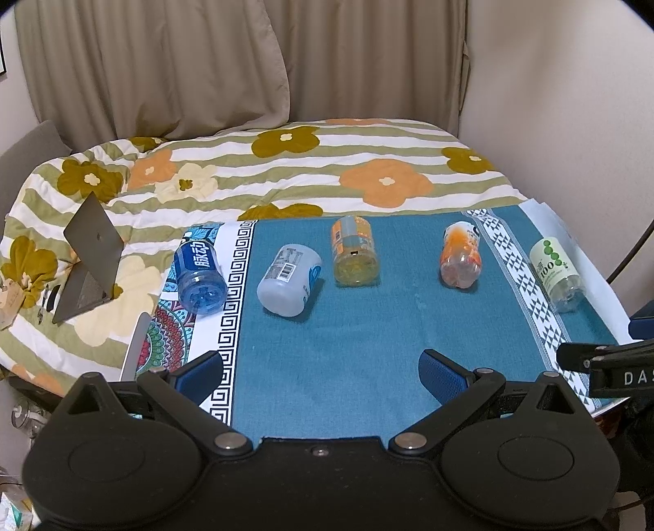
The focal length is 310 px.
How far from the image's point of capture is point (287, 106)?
110.7cm

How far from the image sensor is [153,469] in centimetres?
4.6

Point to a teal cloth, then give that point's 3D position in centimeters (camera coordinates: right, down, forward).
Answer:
[348,327], at (3.2, 5.1, 36.1)

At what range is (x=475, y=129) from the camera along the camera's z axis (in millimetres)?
1060

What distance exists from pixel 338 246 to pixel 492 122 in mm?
1049

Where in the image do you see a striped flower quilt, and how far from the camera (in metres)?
(286, 172), 0.927 metres

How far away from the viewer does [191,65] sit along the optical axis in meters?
0.986

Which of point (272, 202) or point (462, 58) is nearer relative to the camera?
point (272, 202)

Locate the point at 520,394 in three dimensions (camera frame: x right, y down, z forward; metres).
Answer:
(0.066, 0.037, 0.081)

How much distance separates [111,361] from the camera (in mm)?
555

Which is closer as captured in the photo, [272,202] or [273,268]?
[273,268]

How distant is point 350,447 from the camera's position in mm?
60

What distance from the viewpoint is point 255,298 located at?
392 mm

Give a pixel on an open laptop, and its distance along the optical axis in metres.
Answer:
[88,262], 0.571 metres

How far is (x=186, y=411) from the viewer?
0.232ft

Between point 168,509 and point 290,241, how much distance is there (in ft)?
1.443

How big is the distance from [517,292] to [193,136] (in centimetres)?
147.3

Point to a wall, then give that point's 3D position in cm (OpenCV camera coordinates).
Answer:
(552,102), at (72.9, -57.3, 61.9)

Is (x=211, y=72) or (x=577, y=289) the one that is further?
(x=211, y=72)

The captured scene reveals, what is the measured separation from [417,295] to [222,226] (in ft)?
1.093

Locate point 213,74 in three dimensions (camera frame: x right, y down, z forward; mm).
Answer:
(-468, -917, 1038)
